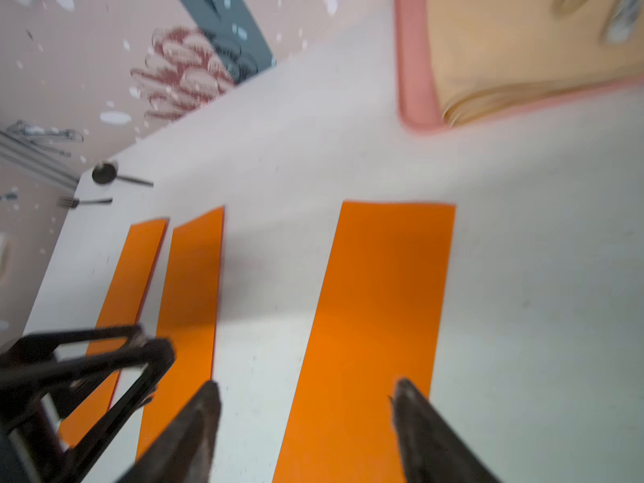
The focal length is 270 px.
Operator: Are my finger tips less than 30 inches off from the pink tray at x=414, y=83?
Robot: yes
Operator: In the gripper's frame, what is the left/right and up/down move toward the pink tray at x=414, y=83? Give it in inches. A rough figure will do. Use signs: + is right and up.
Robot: [5, 4]
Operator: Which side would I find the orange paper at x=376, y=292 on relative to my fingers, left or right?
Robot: right
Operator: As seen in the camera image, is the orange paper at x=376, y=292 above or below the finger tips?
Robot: above
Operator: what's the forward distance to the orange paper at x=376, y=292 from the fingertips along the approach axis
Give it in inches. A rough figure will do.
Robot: 5
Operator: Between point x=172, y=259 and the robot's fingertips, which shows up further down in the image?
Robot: the robot's fingertips
